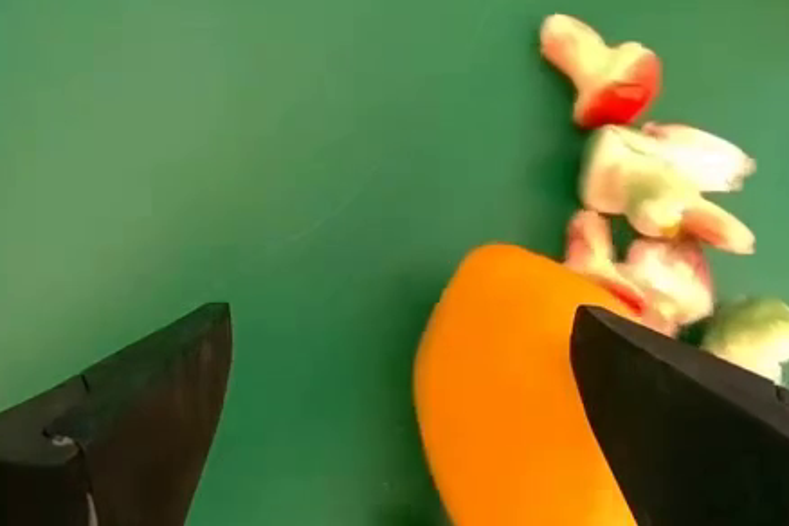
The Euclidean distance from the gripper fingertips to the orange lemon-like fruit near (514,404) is 0.030m.
